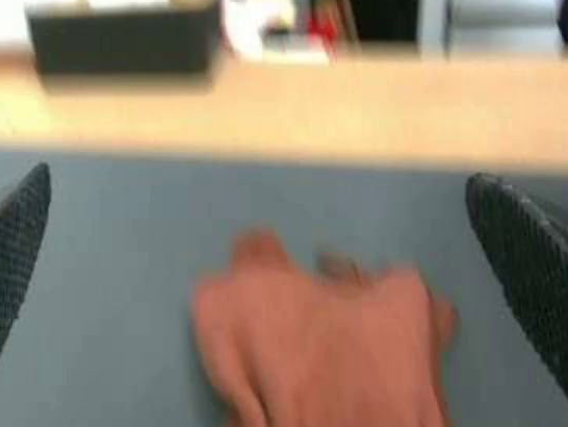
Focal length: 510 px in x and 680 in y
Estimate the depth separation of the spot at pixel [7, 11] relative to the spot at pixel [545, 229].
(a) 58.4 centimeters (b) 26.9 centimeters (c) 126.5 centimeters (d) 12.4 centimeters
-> (a) 58.4 centimeters
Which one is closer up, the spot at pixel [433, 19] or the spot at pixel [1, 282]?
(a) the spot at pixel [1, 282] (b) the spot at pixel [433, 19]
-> (a) the spot at pixel [1, 282]
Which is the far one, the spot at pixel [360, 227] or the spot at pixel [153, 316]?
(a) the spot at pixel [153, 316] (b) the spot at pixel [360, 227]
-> (b) the spot at pixel [360, 227]
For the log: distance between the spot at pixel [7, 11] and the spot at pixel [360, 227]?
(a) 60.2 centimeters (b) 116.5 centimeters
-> (a) 60.2 centimeters
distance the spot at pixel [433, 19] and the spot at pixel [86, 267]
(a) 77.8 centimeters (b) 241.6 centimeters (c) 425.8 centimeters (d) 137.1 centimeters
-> (b) 241.6 centimeters
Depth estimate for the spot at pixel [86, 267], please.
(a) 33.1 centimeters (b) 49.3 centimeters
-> (a) 33.1 centimeters
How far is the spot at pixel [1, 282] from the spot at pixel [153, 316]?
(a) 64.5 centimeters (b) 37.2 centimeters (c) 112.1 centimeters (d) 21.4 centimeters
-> (d) 21.4 centimeters
